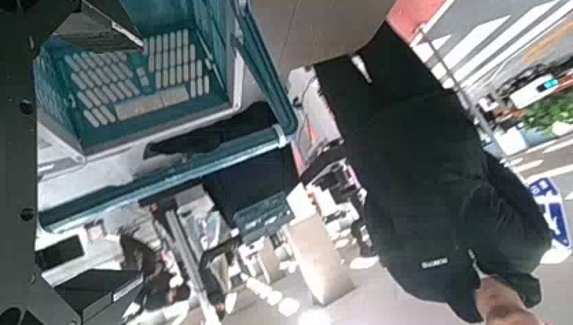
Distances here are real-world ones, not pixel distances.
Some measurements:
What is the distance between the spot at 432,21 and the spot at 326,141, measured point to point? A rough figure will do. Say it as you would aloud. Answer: one thousand seven hundred nine millimetres
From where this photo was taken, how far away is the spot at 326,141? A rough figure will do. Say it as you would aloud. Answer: two thousand thirty-eight millimetres
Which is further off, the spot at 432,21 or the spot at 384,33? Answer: the spot at 432,21
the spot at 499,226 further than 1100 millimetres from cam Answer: no
